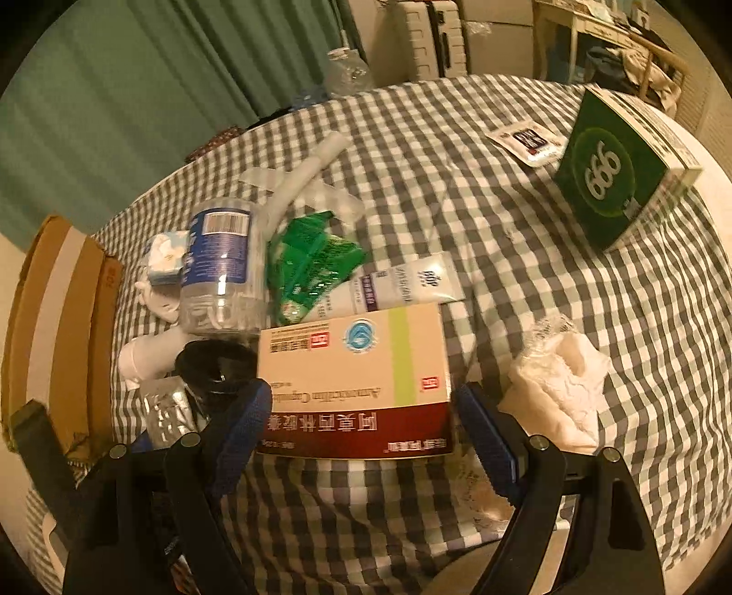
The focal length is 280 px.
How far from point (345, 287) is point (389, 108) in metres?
0.216

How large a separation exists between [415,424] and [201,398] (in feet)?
0.445

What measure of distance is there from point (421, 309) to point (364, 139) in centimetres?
19.4

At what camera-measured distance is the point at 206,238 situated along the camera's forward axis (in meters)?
0.155

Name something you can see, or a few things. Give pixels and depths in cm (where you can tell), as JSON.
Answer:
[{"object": "clear water bottle", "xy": [222, 270]}, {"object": "green wrapper", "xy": [311, 261], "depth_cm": 17.0}, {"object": "checked cloth", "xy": [525, 256], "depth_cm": 15.6}, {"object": "black cap", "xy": [215, 362], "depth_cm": 17.3}, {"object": "white tube", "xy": [402, 284], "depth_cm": 16.9}]

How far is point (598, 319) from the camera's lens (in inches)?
5.06

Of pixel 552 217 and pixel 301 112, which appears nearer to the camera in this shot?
pixel 552 217

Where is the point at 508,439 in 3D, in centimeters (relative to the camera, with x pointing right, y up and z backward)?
(4.3, -4.0, -7.0)

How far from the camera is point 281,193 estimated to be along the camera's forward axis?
22.7cm

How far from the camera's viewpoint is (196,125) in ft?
3.645

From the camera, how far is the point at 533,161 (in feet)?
0.595

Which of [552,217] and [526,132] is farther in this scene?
[526,132]

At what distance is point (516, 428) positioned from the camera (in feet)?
0.246

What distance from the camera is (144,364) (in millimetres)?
188

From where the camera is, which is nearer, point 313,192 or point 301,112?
point 313,192

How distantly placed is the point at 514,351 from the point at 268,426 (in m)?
0.139

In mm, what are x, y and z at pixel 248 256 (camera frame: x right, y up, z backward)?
(-74, 32, -166)

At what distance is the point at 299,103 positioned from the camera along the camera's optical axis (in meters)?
1.201
